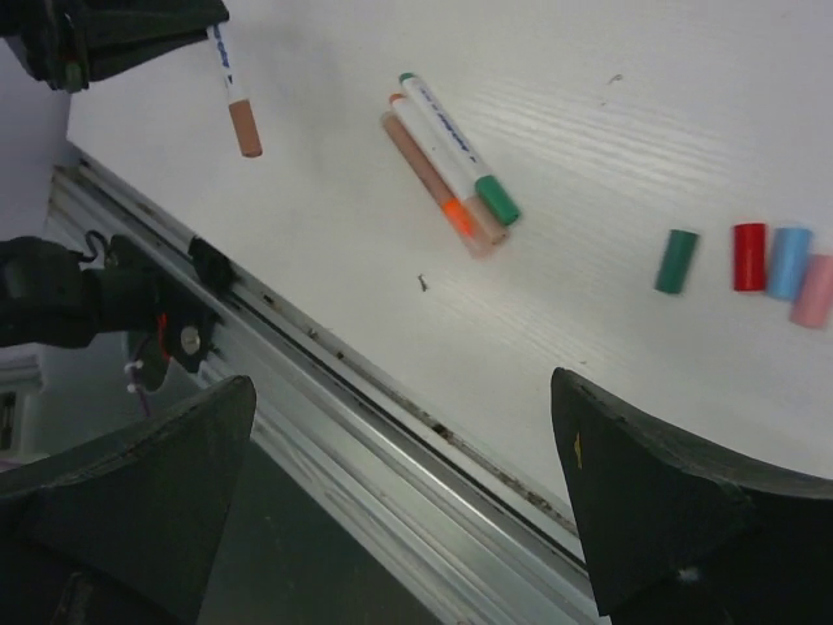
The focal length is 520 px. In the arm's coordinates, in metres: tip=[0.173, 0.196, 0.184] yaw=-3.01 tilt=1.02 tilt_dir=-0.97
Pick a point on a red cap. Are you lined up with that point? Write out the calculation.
Red cap: at (750, 235)
Spot straight below the gripper: (586, 346)
Error right in the picture ≈ 0.077 m
Error up in the picture ≈ 0.052 m
Picture right, in the arm's axes = (cos(yaw), sin(yaw)) = (cos(-3.01), sin(-3.01)) = (-0.991, -0.131)
Picture up, in the arm's axes = (-sin(yaw), cos(yaw)) = (0.131, -0.991)
Move = error right × picture right + error up × picture up = 0.077 × (-0.991, -0.131) + 0.052 × (0.131, -0.991) = (-0.069, -0.062) m
New position = tip + move = (0.173, 0.196) + (-0.069, -0.062) = (0.104, 0.134) m
Length of the move = √((-0.069)² + (-0.062)²) = 0.093 m
Lined up (within 0.02 m)? 0.093 ≥ 0.02, so no
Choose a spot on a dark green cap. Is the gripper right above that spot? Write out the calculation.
Dark green cap: at (681, 246)
Spot straight below the gripper: (586, 346)
Error right in the picture ≈ 0.049 m
Error up in the picture ≈ 0.049 m
Picture right, in the arm's axes = (cos(yaw), sin(yaw)) = (cos(-3.01), sin(-3.01)) = (-0.991, -0.131)
Picture up, in the arm's axes = (-sin(yaw), cos(yaw)) = (0.131, -0.991)
Move = error right × picture right + error up × picture up = 0.049 × (-0.991, -0.131) + 0.049 × (0.131, -0.991) = (-0.042, -0.055) m
New position = tip + move = (0.173, 0.196) + (-0.042, -0.055) = (0.131, 0.141) m
Length of the move = √((-0.042)² + (-0.055)²) = 0.069 m
Lined up (within 0.02 m)? 0.069 ≥ 0.02, so no
